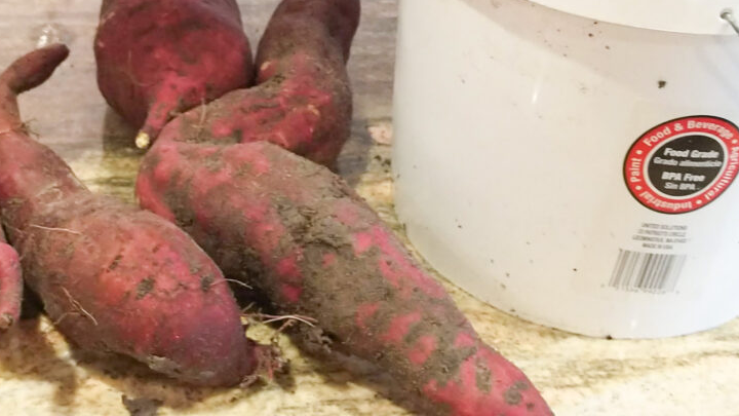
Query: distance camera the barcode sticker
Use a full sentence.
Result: The barcode sticker sits 743 mm from the camera.
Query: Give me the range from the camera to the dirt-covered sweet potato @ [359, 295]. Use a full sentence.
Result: Along the camera's viewing axis, the dirt-covered sweet potato @ [359, 295] is 709 mm out.
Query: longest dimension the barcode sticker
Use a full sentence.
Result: The longest visible dimension of the barcode sticker is 32 mm.
